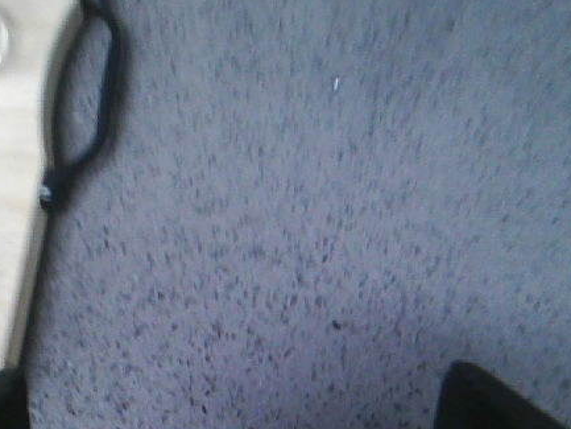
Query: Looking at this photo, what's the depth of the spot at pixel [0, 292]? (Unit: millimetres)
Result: 240
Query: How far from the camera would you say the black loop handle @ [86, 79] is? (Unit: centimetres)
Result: 29.5
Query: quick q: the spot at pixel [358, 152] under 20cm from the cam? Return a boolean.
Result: false
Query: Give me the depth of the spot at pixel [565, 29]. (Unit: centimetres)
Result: 31.8
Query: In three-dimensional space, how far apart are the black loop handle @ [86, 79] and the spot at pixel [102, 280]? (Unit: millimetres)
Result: 96
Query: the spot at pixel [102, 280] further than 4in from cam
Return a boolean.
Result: true
